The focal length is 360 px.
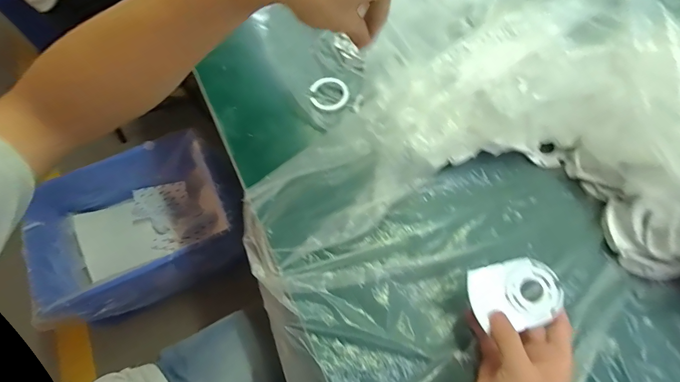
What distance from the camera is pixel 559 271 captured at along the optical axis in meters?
0.378

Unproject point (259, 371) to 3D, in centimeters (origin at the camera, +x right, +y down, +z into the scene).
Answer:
(-11.8, 26.5, 53.2)

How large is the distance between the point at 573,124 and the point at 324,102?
0.980ft

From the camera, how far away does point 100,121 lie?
0.306 metres

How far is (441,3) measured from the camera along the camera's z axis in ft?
1.713

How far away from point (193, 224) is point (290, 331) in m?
0.994

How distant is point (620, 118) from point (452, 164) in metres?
0.172

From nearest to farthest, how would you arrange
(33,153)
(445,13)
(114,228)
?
(33,153) < (445,13) < (114,228)

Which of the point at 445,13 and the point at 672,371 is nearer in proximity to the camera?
the point at 672,371

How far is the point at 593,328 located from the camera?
1.133 feet

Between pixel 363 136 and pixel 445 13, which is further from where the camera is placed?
pixel 445 13

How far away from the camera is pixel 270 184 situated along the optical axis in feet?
1.390

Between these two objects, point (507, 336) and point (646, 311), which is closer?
point (507, 336)

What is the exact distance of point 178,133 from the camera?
1202 mm

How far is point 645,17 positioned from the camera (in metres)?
0.340

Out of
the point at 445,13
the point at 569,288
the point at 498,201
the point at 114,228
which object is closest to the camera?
the point at 569,288

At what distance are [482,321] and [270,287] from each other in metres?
0.209

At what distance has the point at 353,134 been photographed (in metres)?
0.415

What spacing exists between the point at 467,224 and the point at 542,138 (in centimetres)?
13.4

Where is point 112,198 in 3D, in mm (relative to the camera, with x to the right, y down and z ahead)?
(-811, 29, 1312)

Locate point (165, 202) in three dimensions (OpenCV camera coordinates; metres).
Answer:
(-0.634, 0.042, 1.329)

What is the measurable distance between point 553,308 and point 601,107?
21.5 cm

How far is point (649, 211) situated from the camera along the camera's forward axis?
0.370m
